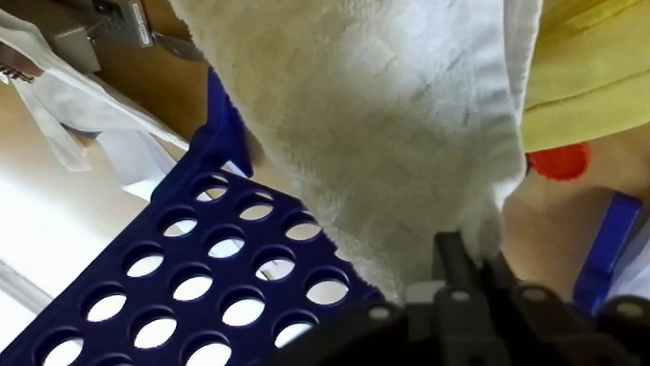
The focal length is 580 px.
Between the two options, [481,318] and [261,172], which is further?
[261,172]

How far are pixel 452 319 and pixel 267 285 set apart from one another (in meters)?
0.215

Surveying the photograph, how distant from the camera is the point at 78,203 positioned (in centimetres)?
74.8

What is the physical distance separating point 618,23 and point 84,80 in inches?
12.43

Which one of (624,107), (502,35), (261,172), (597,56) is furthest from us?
(261,172)

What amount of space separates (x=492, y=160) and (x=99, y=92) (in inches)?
12.13

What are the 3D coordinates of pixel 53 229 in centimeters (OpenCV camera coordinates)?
(-39.3, 6.8, 87.8)

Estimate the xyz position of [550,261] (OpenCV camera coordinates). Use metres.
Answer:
(0.145, 0.051, 0.364)

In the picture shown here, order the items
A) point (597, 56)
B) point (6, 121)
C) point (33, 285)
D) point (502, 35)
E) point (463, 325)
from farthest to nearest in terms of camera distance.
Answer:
point (33, 285) > point (6, 121) > point (597, 56) > point (502, 35) > point (463, 325)

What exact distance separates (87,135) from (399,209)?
0.449 metres

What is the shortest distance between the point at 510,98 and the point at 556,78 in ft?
0.281

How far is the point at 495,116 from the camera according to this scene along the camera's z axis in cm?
16.0

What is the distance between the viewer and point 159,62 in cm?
44.8

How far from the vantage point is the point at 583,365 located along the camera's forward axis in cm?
9.3

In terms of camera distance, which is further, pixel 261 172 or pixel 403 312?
pixel 261 172

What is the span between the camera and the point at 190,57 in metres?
0.419

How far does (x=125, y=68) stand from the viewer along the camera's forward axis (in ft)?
1.569

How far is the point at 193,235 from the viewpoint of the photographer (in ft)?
1.164

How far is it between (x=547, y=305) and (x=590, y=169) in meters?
0.209

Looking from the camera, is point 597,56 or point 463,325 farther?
point 597,56

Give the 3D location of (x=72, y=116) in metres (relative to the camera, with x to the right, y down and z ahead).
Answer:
(-0.214, -0.057, 0.515)

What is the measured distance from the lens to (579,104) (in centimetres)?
23.9

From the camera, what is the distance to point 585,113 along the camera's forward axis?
0.243 meters
